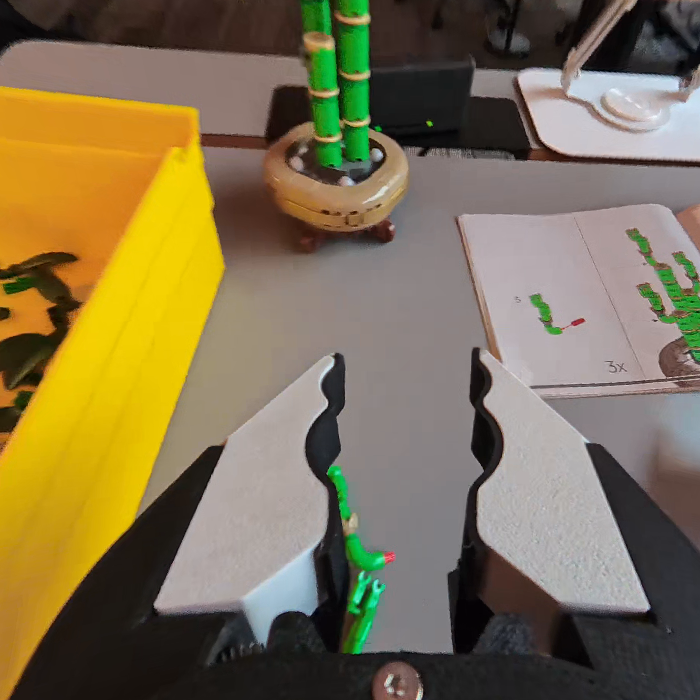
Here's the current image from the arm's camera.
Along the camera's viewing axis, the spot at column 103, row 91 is 476 mm out.
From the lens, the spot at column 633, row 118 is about 429 mm away.
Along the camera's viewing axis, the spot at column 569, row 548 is 62 mm out.
